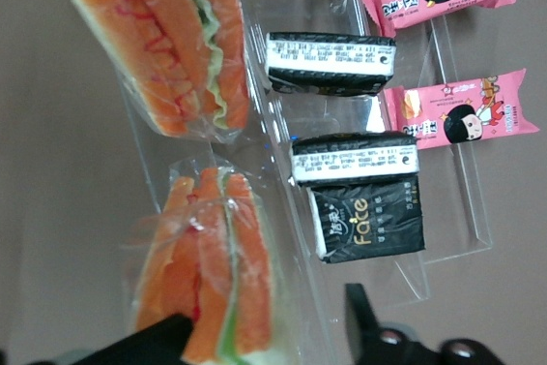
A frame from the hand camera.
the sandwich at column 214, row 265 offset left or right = 0.8 in to the left
